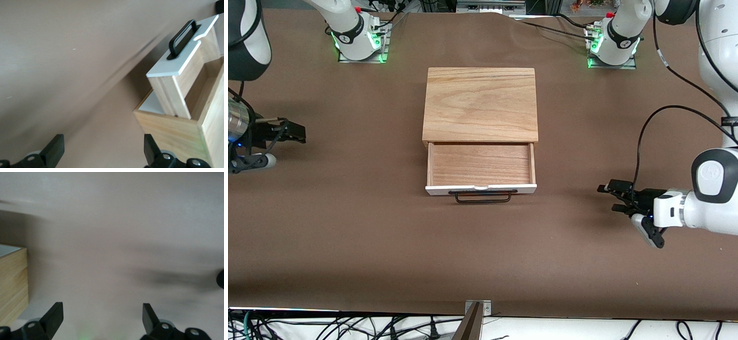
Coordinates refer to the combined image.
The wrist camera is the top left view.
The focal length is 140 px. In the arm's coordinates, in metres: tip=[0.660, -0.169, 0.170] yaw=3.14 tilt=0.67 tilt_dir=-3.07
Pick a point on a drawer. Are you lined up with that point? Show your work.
Drawer: pixel (182, 66)
Going straight down, the gripper lands at: (59, 111)
Error right in the picture ≈ 0.187 m
Error up in the picture ≈ 0.092 m
Picture right, in the arm's axes = (cos(yaw), sin(yaw)) = (cos(3.14), sin(3.14)) = (-1.000, 0.002)
Picture up, in the arm's axes = (-sin(yaw), cos(yaw)) = (-0.002, -1.000)
Move = error right · picture right + error up · picture up = 0.187 · (-1.000, 0.002) + 0.092 · (-0.002, -1.000) = (-0.187, -0.092) m
Target = tip + move = (0.660, -0.169) + (-0.187, -0.092) = (0.473, -0.261) m
Distance to move = √((-0.187)² + (-0.092)²) = 0.208 m
Lined up (within 0.02 m)? 0.208 ≥ 0.02, so no
